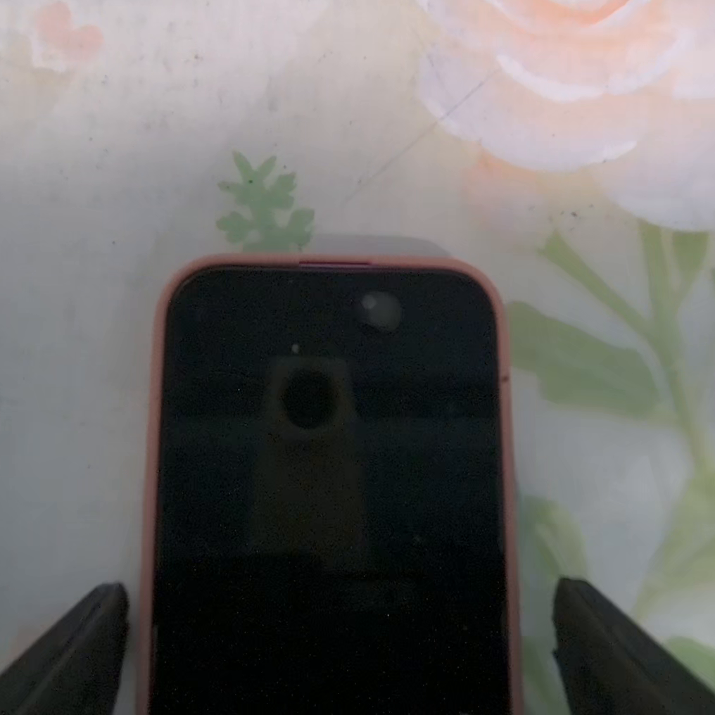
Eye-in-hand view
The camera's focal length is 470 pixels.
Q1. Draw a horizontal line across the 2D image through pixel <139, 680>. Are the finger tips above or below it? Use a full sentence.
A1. The finger tips appear above pixel <139, 680> in the 2D image.

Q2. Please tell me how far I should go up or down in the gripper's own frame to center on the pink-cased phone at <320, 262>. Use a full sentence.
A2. The up/down move of the end effector in its own frame that lines it up with the pink-cased phone at <320, 262> is 54 mm up.

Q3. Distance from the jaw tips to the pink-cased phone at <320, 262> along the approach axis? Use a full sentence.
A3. The remaining forward travel before the fingers are even with the pink-cased phone at <320, 262> is 31 mm.

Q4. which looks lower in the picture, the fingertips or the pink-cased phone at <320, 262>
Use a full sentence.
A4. The fingertips are lower in the picture.

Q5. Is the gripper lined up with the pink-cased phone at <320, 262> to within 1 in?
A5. No

